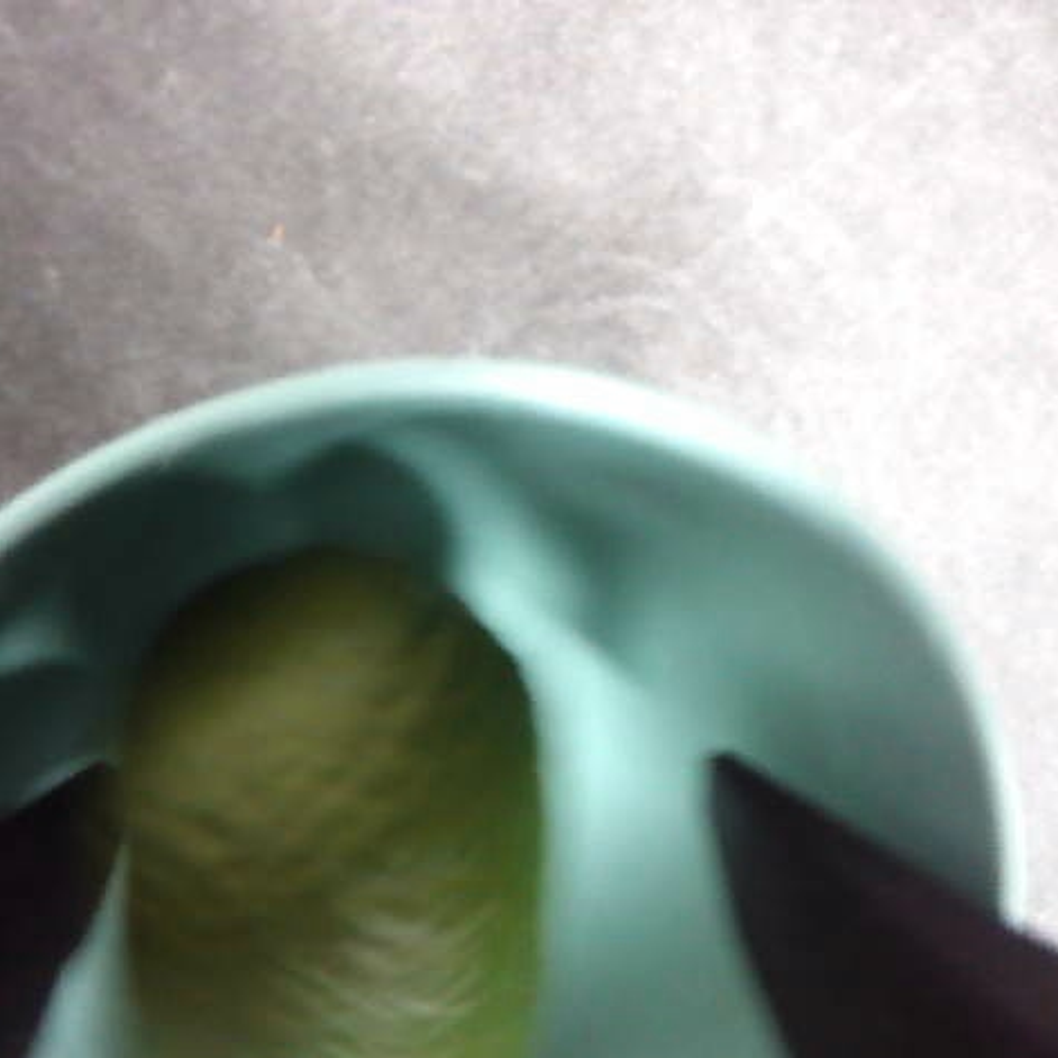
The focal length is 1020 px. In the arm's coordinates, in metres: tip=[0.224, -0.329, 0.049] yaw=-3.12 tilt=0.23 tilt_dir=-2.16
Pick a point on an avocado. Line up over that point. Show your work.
Avocado: pixel (326, 821)
Where the gripper would land: (418, 784)
Offset right in the image ≈ -0.012 m
Offset up in the image ≈ 0.006 m (measured in the arm's xy plane; from this camera angle, the point appears below the landing spot)
Image right, in the arm's axes = (cos(yaw), sin(yaw)) = (cos(-3.12), sin(-3.12)) = (-1.000, -0.022)
Image up, in the arm's axes = (-sin(yaw), cos(yaw)) = (0.022, -1.000)
Move = offset right × image right + offset up × image up = -0.012 × (-1.000, -0.022) + 0.006 × (0.022, -1.000) = (0.012, -0.006) m
Target = tip + move = (0.224, -0.329) + (0.012, -0.006) = (0.236, -0.335) m
Length of the move = √(0.012² + (-0.006)²) = 0.013 m
Already lined up (within 0.02 m)? 0.013 < 0.02, so yes
